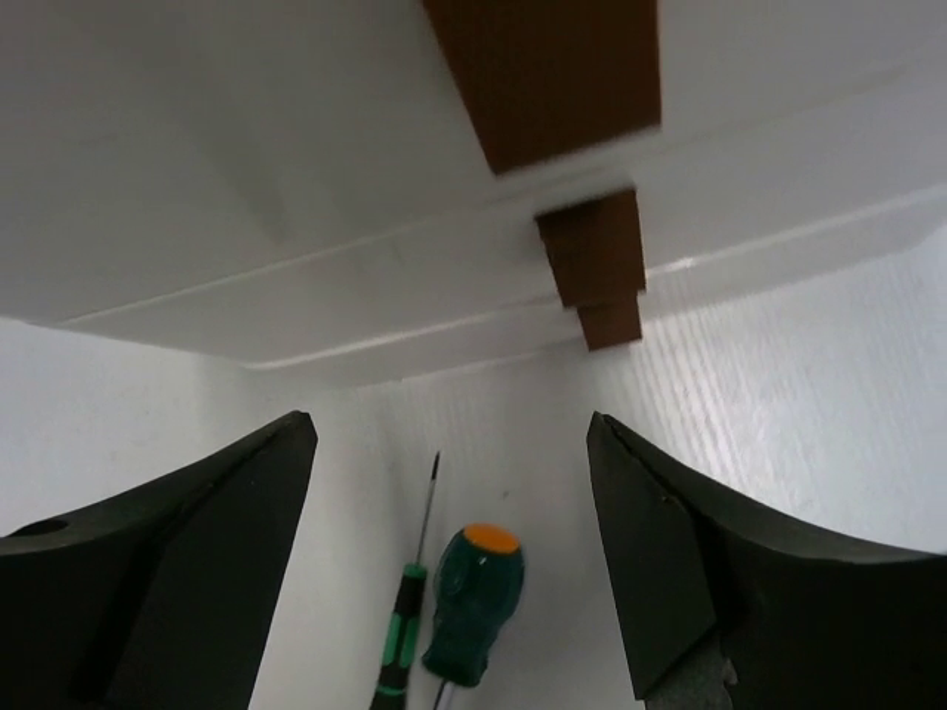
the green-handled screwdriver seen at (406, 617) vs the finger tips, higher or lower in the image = lower
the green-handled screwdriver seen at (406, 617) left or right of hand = left
